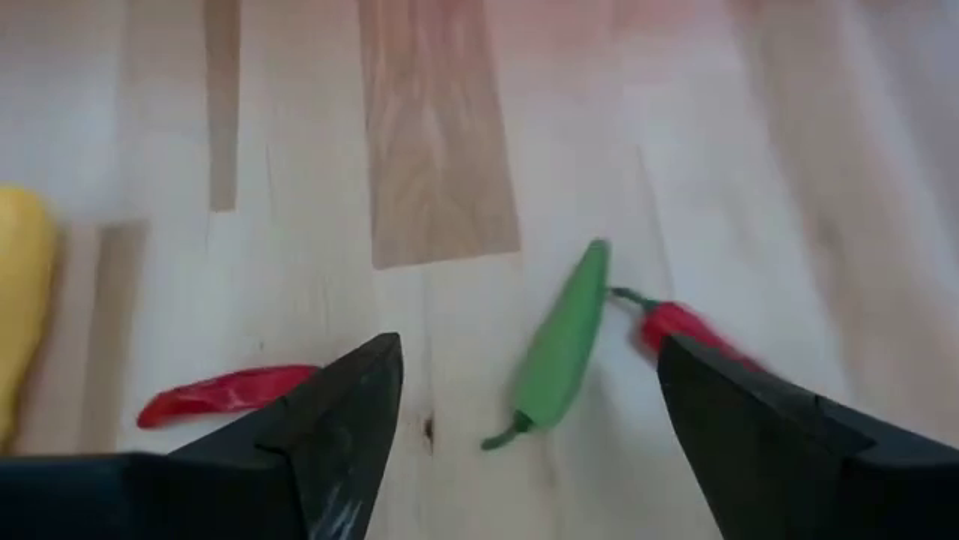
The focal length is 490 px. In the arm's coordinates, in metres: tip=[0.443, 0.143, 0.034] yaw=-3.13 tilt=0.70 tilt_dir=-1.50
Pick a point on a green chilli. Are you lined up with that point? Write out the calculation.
Green chilli: pixel (562, 353)
Where the gripper would land, going straight down: (529, 370)
Gap right in the image ~ 0.009 m
Gap up in the image ~ 0.005 m
Image right, in the arm's axes = (cos(yaw), sin(yaw)) = (cos(-3.13), sin(-3.13)) = (-1.000, -0.012)
Image up, in the arm's axes = (-sin(yaw), cos(yaw)) = (0.012, -1.000)
Move = gap right * image right + gap up * image up = 0.009 * (-1.000, -0.012) + 0.005 * (0.012, -1.000) = (-0.009, -0.005) m
Target = tip + move = (0.443, 0.143) + (-0.009, -0.005) = (0.434, 0.138) m
Length of the move = sqrt((-0.009)**2 + (-0.005)**2) = 0.010 m
Lined up (within 0.02 m)? 0.010 < 0.02, so yes
